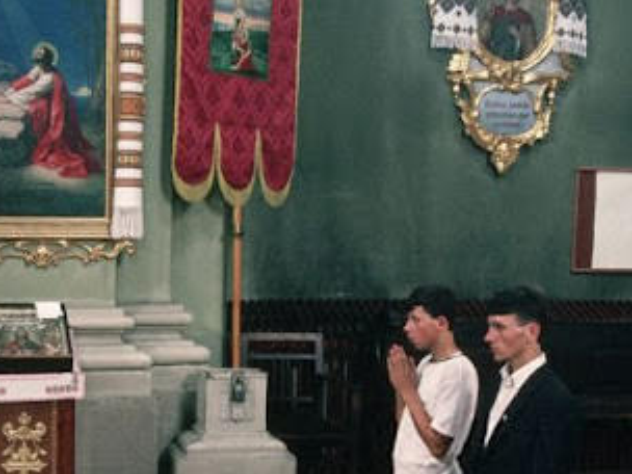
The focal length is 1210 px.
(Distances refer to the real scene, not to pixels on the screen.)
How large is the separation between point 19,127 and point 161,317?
114 centimetres

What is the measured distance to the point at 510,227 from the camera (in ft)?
28.5

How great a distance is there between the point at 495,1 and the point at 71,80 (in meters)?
3.92

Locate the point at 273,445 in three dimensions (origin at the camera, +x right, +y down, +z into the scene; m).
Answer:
(-0.20, 1.00, 5.71)

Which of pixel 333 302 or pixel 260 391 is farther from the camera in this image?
pixel 333 302

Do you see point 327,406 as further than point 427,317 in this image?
Yes

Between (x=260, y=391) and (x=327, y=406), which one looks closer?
(x=260, y=391)

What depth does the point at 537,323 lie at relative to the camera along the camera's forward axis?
15.1 feet

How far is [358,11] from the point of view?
823 centimetres

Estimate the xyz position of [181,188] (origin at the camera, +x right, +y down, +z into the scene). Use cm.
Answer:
(-65, -24, 586)

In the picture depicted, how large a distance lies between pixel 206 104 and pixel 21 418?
70.3 inches

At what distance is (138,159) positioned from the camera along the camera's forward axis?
5.71 metres

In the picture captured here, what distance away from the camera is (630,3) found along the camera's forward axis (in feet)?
29.5

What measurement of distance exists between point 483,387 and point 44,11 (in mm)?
3323

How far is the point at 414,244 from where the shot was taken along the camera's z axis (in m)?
8.45

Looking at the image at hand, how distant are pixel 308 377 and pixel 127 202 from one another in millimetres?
2220

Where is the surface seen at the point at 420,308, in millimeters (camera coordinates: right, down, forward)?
(441, 305, 5141)

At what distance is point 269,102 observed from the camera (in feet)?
20.2

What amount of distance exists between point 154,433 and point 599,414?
9.51 feet

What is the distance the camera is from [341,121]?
822cm

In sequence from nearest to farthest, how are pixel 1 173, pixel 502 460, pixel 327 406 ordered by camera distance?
pixel 502 460
pixel 1 173
pixel 327 406

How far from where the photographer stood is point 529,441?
4.47 meters

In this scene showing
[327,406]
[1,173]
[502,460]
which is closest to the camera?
[502,460]
